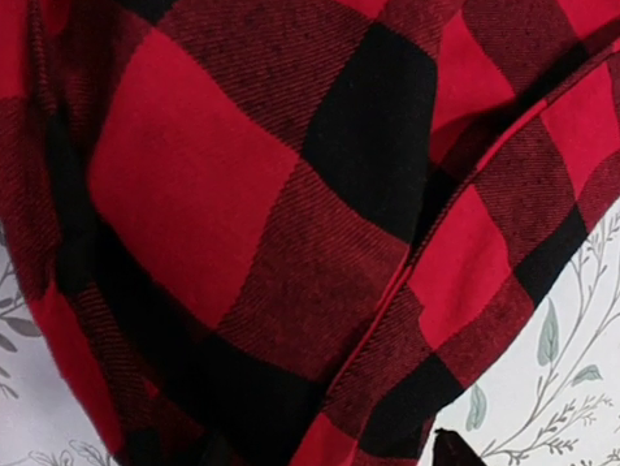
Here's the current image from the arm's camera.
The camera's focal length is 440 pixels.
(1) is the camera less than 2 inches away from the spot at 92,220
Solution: no
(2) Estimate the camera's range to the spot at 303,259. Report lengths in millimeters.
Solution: around 93 millimeters
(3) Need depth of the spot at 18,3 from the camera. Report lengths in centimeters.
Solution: around 6.7 centimeters
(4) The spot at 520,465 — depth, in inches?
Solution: around 7.0 inches
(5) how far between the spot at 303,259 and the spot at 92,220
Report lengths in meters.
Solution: around 0.044 meters
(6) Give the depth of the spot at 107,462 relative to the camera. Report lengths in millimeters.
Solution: around 126 millimeters
